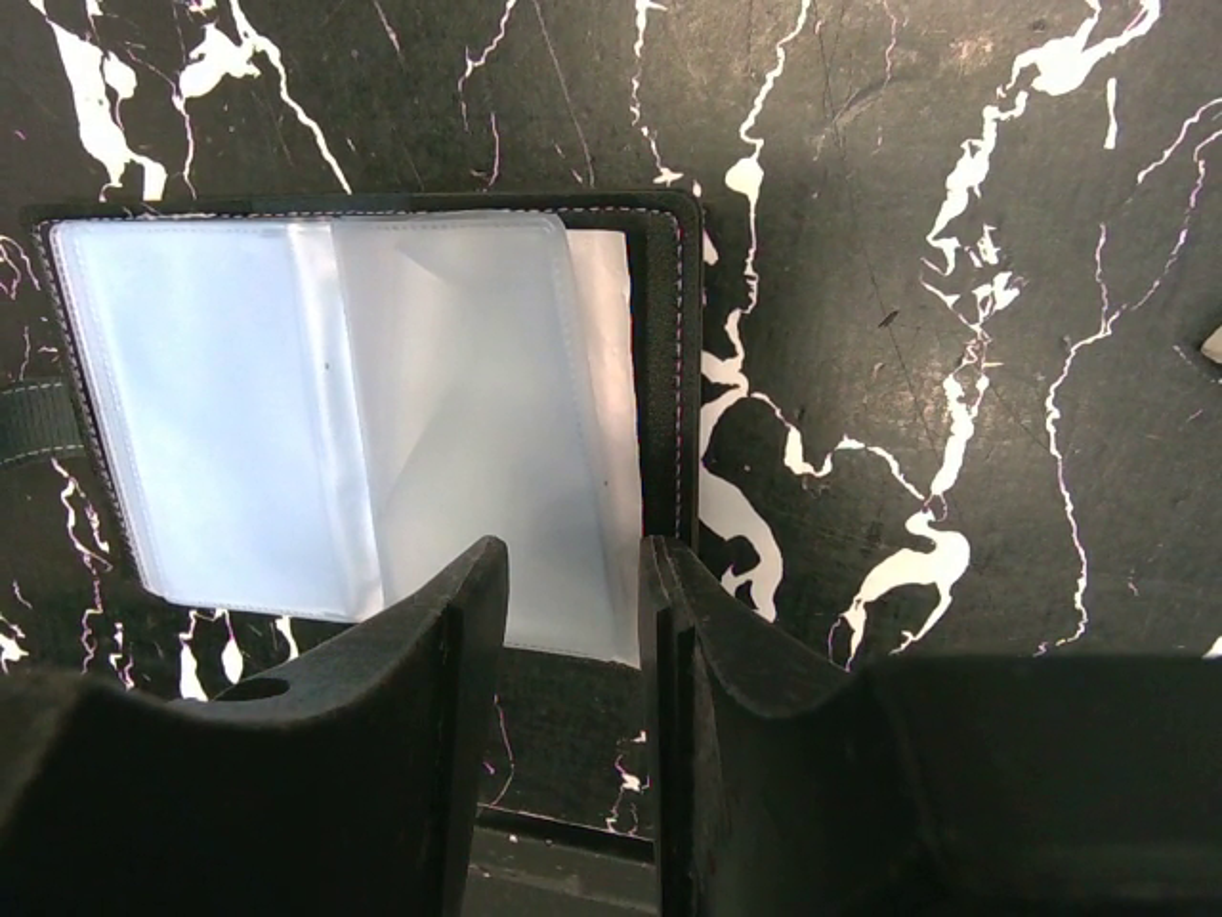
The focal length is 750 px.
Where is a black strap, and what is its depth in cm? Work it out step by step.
Location: (41, 428)
Edge pixels: (29, 380), (43, 459)
Size in the image = sqrt((43 - 29)**2 + (459 - 380)**2) = 80 px
Real size ~ 2.1 cm
Distance = focal length * real size / size in the image = 750 * 2.1 / 80 = 19.7 cm
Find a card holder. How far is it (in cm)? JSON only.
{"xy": [333, 396], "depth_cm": 16.6}
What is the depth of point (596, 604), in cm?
16.9
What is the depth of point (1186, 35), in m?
0.124
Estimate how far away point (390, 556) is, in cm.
17.9
